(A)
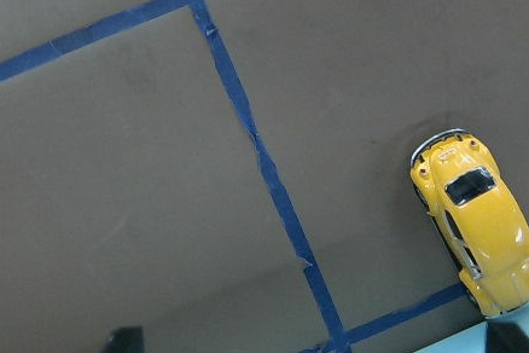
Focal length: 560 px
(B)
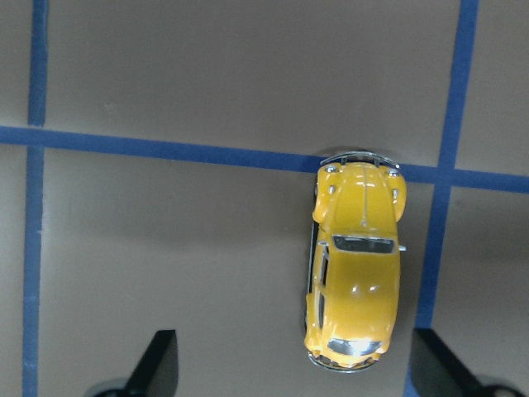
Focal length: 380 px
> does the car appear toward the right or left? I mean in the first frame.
right
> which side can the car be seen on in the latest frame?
right
